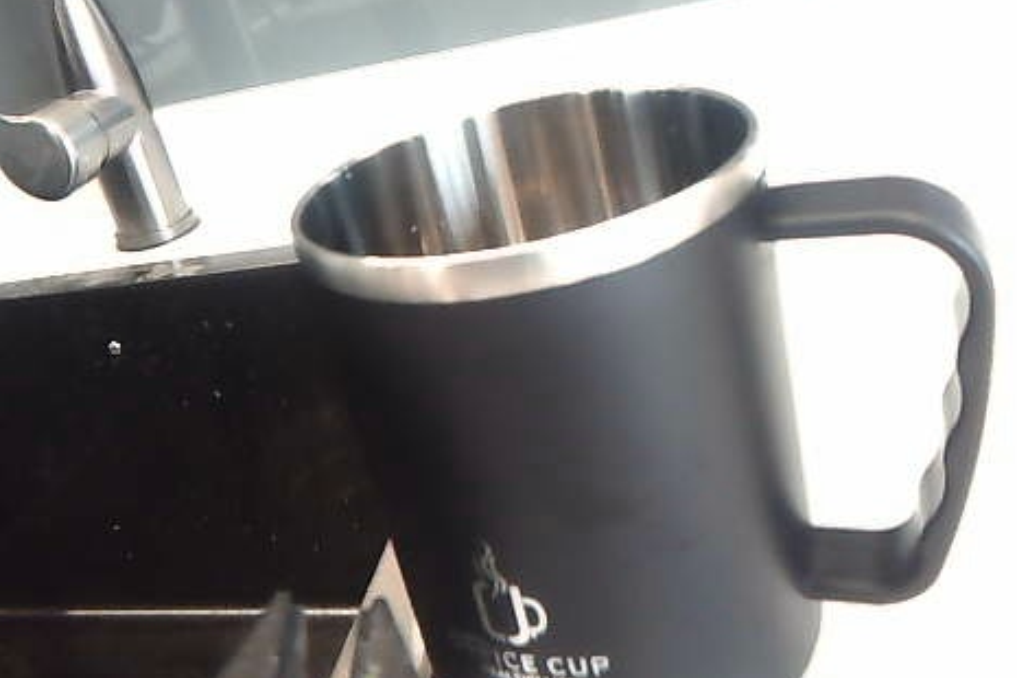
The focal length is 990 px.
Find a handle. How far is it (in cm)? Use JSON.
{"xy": [972, 407], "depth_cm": 15.3}
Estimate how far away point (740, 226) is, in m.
0.153
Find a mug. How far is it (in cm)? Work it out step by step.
Pixel: (593, 453)
Opposite edges: (391, 502), (993, 304)
Size in pixels = sqrt((993 - 391)^2 + (502 - 304)^2) = 634 px
Physical size: about 10.2 cm
Distance from the camera = focal length * physical size / size in pixels = 990 * 10.2 / 634 = 15.9 cm
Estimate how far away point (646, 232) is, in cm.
14.3
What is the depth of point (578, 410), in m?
0.150
